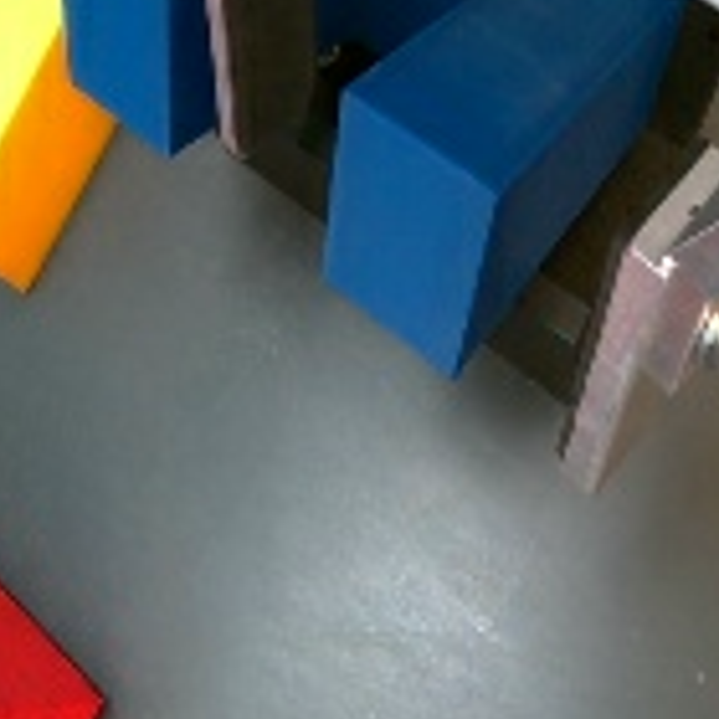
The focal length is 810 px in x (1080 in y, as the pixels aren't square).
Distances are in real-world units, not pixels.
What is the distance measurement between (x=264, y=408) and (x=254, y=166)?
0.05 metres

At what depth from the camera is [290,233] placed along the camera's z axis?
23.9cm

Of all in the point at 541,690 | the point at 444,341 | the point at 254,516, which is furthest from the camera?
the point at 254,516

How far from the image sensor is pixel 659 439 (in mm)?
203

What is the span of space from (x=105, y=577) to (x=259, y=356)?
6.6 cm

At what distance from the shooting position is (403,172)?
0.14 m

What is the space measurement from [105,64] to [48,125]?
7.8 centimetres

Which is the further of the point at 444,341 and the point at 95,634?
the point at 95,634

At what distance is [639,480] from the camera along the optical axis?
0.20 m

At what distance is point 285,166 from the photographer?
0.21m

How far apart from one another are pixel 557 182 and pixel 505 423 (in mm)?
72

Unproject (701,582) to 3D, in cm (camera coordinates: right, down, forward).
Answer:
(8.4, 4.1, 19.4)

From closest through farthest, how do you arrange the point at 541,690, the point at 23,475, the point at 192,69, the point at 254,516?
1. the point at 192,69
2. the point at 541,690
3. the point at 254,516
4. the point at 23,475

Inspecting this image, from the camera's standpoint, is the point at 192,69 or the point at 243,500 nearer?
the point at 192,69

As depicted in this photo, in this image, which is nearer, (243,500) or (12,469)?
(243,500)

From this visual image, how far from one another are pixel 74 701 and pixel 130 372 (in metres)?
0.07

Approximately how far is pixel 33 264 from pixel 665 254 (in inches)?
8.10

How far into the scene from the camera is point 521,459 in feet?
0.69

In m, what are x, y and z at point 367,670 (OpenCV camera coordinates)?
(0.002, 0.062, 0.209)

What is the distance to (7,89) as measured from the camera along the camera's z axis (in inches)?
8.93

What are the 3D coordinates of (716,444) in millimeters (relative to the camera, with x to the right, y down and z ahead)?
(89, 16, 199)

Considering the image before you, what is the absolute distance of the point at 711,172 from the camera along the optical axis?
4.24 inches

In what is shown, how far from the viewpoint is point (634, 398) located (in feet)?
0.40
